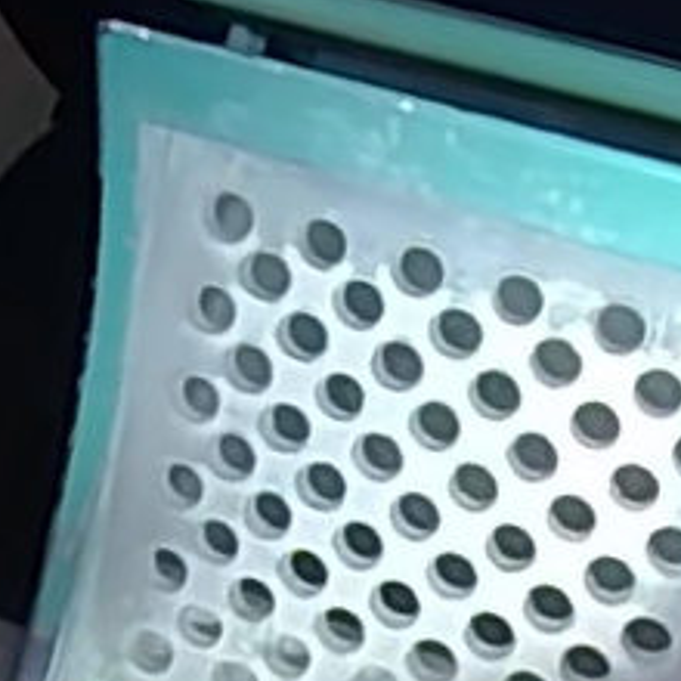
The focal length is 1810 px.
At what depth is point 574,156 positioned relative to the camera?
15.6 centimetres

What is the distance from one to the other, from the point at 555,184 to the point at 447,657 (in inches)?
2.16

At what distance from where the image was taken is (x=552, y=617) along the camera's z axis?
0.183 meters

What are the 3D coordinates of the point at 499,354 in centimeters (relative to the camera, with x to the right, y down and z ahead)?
(1.5, 0.1, 17.5)

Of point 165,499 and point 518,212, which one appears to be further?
point 165,499

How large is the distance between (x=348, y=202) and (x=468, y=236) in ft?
0.041

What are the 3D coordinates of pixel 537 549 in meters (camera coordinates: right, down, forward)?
(0.019, 0.021, 0.180)

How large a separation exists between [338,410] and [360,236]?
0.019m

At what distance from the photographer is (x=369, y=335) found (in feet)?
0.588

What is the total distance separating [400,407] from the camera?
18.0 cm

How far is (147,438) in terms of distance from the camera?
0.627ft

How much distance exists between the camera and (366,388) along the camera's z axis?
0.594 ft

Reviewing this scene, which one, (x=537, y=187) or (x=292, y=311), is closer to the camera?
(x=537, y=187)

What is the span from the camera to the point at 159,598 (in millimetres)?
196

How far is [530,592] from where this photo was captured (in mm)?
182

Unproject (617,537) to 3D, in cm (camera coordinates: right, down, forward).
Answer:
(2.7, 1.9, 17.7)

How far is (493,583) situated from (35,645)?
49 mm

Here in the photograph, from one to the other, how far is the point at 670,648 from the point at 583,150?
53 mm

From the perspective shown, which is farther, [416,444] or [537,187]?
[416,444]

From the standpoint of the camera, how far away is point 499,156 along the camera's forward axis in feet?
0.520

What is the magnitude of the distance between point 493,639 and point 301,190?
49 mm
